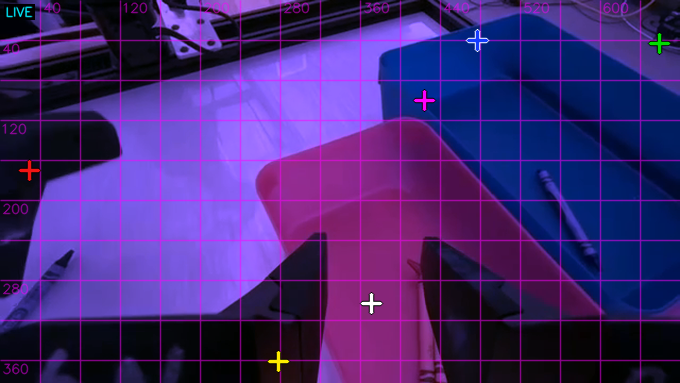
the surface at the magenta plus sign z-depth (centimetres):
35.4
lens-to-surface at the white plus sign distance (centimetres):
24.5
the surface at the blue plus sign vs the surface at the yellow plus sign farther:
surface at the blue plus sign
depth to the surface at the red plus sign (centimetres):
16.7
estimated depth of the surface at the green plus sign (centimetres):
201.1
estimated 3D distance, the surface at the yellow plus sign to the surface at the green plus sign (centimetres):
285.2
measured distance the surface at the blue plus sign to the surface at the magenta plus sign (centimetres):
7.6
